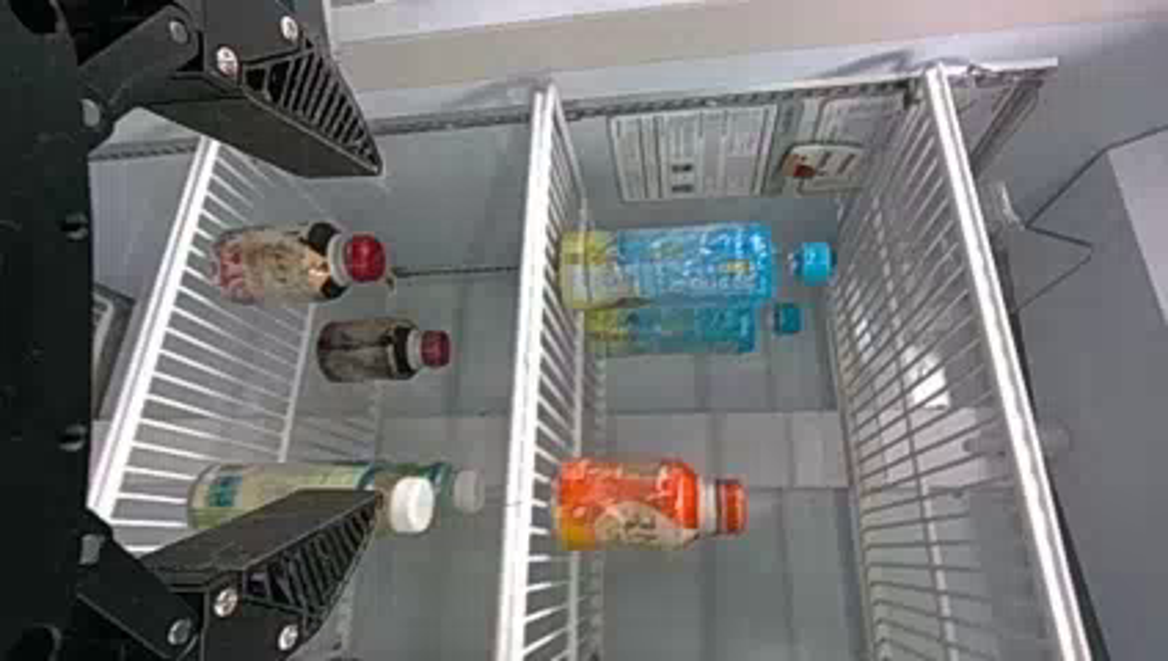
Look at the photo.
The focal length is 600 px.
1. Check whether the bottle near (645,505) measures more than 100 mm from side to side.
no
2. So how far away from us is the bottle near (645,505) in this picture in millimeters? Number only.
398
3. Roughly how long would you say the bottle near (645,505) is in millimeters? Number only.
128
